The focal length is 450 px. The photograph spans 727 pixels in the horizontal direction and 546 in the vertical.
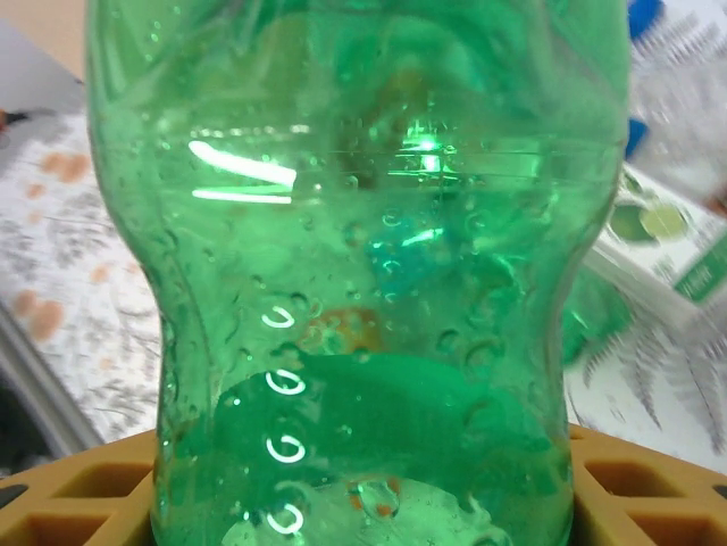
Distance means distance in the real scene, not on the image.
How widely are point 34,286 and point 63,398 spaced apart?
135 mm

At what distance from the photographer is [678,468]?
6.8 cm

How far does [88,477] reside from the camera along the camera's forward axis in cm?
6.9

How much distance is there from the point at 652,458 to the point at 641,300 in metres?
0.23

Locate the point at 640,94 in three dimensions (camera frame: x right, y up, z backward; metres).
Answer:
(0.212, 0.136, -0.341)

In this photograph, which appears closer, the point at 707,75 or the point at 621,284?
the point at 621,284

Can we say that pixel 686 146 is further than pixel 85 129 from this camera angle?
No

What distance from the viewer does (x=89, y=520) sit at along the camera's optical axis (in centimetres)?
5.8

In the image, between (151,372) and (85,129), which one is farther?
(85,129)

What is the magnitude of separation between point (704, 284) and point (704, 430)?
0.276 ft

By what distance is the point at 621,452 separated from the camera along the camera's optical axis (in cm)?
7.3

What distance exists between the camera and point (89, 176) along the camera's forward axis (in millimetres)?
490

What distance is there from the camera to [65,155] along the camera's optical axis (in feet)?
1.70

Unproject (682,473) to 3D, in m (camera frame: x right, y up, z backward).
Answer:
(0.047, -0.030, -0.066)

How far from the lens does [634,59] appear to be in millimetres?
353

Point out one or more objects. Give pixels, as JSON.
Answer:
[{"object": "green bottle", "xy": [364, 283]}]

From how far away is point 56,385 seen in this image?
39.6cm
